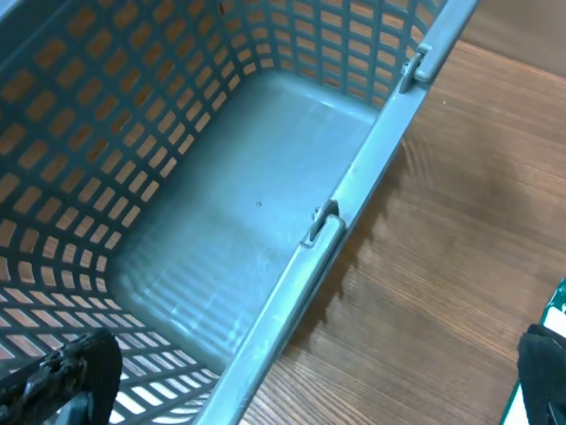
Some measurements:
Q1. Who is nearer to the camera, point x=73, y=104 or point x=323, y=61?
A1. point x=73, y=104

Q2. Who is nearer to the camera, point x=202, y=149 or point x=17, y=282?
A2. point x=17, y=282

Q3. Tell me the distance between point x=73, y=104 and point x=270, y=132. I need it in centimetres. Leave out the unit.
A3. 22.5

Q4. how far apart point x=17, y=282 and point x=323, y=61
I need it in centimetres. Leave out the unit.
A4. 38.5

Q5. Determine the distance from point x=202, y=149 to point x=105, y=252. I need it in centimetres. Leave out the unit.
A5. 16.7

